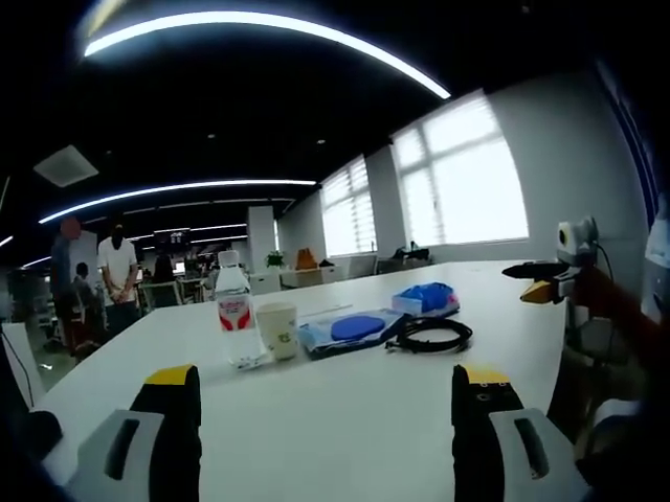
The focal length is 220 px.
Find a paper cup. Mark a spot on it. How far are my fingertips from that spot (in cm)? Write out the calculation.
Where the fingertips would meet: at (327, 351), depth ≈ 12.4 cm
Paper cup: at (278, 328), depth ≈ 32.0 cm
Forward = object depth − fingertip depth = 32.0 − 12.4 = 19.6 cm
Right of the fingertips ≈ -7.7 cm
Down from the fingertips ≈ 4.5 cm
Straight-line distance = √(forward² + right² + down²) = √(19.6² + (-7.7)² + 4.5²) = 21.5 cm
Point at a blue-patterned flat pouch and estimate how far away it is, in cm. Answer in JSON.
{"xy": [352, 331], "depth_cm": 39.2}
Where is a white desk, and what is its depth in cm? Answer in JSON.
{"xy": [345, 418], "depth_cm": 17.6}
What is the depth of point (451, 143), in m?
2.324
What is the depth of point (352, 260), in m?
3.351
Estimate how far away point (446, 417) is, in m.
0.146
